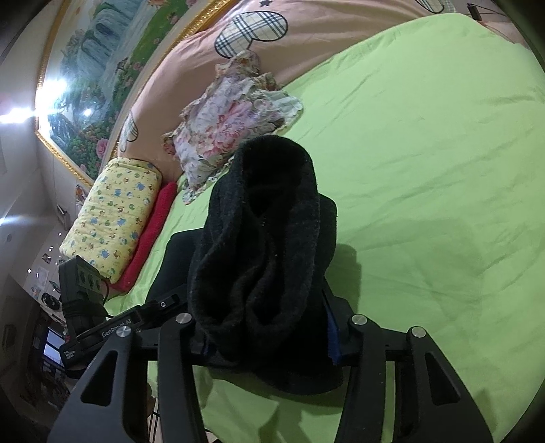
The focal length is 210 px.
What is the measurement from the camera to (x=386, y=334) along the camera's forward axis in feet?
0.23

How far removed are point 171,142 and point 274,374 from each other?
742 mm

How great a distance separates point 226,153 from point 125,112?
75.0 cm

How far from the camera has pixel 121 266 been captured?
56.4 centimetres

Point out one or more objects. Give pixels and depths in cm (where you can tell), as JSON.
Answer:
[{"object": "red cushion", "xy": [153, 232], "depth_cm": 64.8}, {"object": "yellow patterned bolster", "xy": [115, 214], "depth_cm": 60.7}, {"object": "gold-framed landscape painting", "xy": [95, 78]}]

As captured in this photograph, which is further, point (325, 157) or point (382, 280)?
point (325, 157)

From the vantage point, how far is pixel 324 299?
3.66 inches

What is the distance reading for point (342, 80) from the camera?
0.35 m

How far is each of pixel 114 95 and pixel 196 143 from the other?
2.306 feet

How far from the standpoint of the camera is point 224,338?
0.07 meters

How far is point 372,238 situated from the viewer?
145mm

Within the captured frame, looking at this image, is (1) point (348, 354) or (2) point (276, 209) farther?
(2) point (276, 209)

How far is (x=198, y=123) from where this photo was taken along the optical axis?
50.9 cm

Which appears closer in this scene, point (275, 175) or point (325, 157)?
point (275, 175)

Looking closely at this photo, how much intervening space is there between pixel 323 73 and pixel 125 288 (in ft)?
2.83

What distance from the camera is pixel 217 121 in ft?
1.57

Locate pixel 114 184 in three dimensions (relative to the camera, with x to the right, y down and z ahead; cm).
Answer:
(-61.8, -16.1, 65.1)

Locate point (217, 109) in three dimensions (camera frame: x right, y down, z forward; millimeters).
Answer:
(-134, -292, 464)
